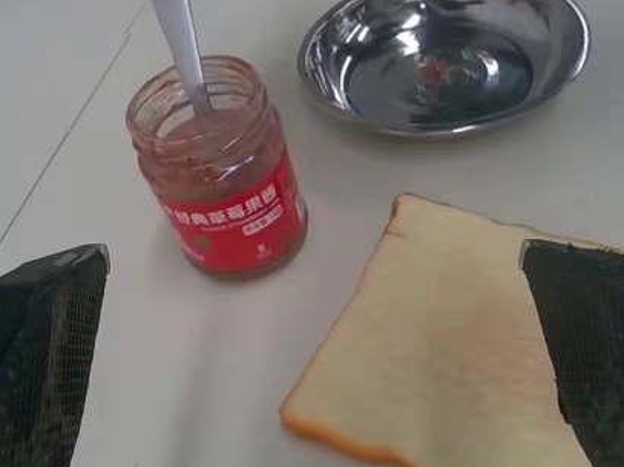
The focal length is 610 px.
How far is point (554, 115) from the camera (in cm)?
27.4
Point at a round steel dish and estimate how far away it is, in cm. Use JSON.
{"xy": [446, 45], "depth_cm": 32.1}
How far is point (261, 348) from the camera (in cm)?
23.1
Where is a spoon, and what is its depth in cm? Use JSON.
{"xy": [183, 45], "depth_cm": 22.4}
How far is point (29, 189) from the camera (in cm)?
33.1
